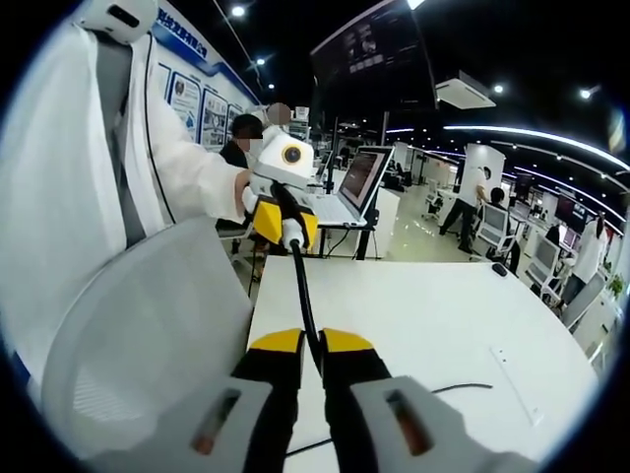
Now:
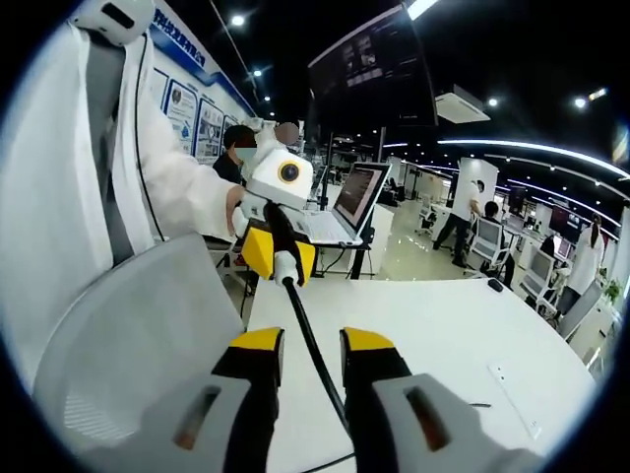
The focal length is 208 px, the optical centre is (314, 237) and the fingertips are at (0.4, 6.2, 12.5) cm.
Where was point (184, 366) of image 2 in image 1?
[194, 346]
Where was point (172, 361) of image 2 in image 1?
[183, 341]
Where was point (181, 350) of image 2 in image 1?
[191, 330]
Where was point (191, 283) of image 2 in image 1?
[201, 263]
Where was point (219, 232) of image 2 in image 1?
[227, 213]
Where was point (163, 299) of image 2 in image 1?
[175, 279]
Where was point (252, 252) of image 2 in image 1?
[262, 222]
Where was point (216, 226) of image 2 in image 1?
[225, 208]
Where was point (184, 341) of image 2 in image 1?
[194, 321]
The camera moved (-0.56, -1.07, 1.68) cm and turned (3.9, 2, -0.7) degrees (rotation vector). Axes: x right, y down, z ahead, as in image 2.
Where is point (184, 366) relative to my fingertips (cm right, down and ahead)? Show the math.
Same point in image 1: (194, 346)
Lens distortion: too large to triangulate
Depth ≈ 21.7 cm
Right of the camera ≈ -19.2 cm
Down from the camera ≈ 18.9 cm
From the fingertips = (right, down, depth) − fingertips = (-19.2, 18.9, 21.7) − (0.4, 6.2, 12.5) = (-19.6, 12.7, 9.2) cm
Between the fingers? no
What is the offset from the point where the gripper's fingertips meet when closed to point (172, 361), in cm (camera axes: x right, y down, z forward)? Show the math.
Same point in image 1: (183, 341)
Lens distortion: too large to triangulate
Depth ≈ 20.1 cm
Right of the camera ≈ -19.9 cm
Down from the camera ≈ 17.3 cm
From the fingertips = (right, down, depth) − fingertips = (-19.9, 17.3, 20.1) − (0.4, 6.2, 12.5) = (-20.3, 11.1, 7.6) cm
Between the fingers? no
